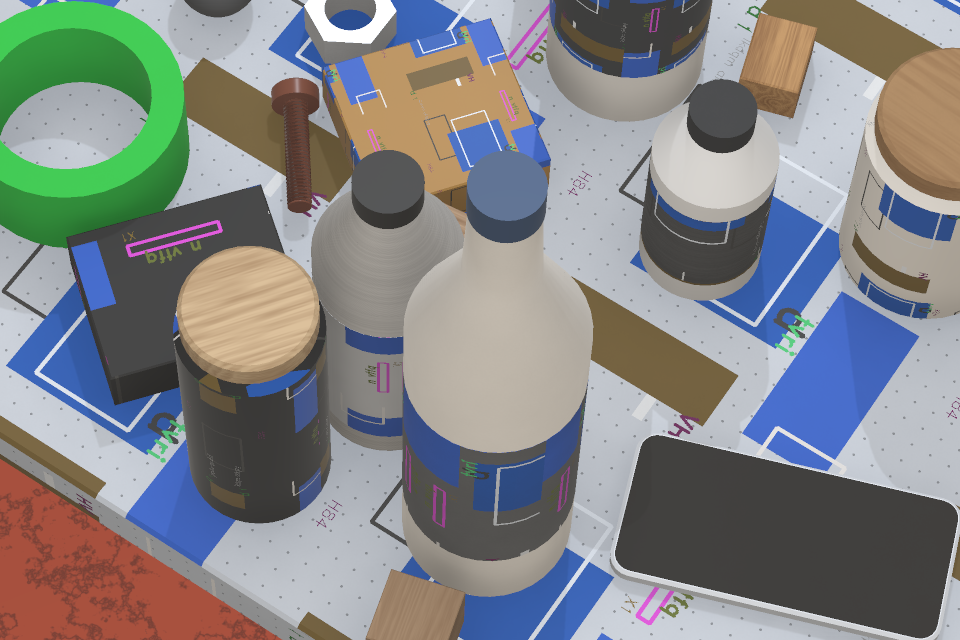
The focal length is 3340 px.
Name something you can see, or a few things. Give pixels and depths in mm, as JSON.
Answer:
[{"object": "block", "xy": [778, 63], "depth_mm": 1585}, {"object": "bottle", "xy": [494, 393], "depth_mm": 1310}]

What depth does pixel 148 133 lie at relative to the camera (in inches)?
60.28

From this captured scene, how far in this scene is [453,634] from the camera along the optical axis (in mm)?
1449

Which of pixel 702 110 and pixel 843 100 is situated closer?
pixel 702 110

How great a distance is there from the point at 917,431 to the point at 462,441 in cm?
27.4

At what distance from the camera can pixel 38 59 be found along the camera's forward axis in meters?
1.572

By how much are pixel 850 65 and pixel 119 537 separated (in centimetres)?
92.2

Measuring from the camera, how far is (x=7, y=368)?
5.012 feet

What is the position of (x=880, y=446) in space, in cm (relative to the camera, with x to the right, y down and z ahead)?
(18.2, 5.8, 152.0)

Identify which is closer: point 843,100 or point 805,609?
point 805,609

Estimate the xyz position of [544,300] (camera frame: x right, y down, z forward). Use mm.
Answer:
(25, -8, 1291)

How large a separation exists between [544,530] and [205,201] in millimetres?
235

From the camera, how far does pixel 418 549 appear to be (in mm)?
1473

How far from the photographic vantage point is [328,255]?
1.396m

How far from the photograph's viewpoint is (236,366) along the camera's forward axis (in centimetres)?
135.9

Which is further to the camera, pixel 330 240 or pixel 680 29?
pixel 680 29

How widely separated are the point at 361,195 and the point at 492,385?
0.106 m

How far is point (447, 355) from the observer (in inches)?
51.45
